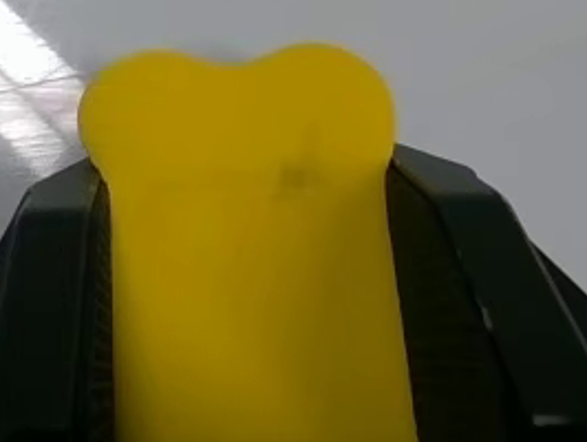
What's the distance from my viewpoint to the yellow eraser seen at (252, 306)?
=> around 3.5 inches
Judge whether pixel (303, 359) lies more than 5.3 inches away from the camera.
=> no
Range to pixel (84, 206)?
=> around 3.2 inches
Pixel (45, 259) — depth?
=> around 2.9 inches
Which is at less depth: pixel (583, 409) or pixel (100, 155)?
=> pixel (583, 409)
Tell me the distance between the camera and pixel (113, 409).
=> around 3.2 inches
what depth is pixel (387, 255) at
=> around 3.6 inches
From the yellow eraser seen at (252, 306), how far is pixel (100, 155)?
=> around 0.9 inches
